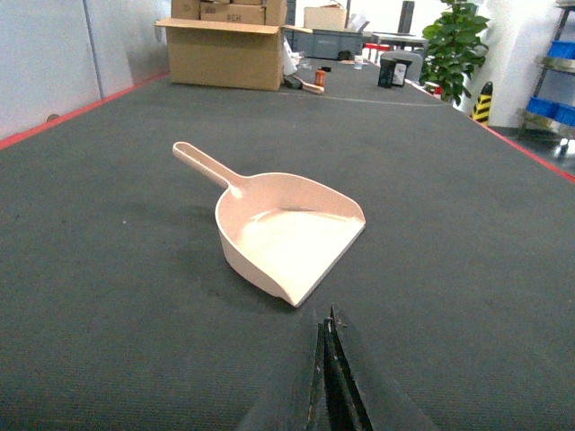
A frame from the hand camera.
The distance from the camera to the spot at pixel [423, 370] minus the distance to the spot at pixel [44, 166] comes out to -35.0 centimetres.
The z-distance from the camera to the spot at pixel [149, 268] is 45.2 centimetres.
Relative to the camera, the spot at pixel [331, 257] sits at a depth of 49.6 centimetres.
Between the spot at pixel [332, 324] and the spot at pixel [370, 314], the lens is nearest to the spot at pixel [332, 324].
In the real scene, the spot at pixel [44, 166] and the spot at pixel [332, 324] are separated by 80.1 centimetres, point to point.
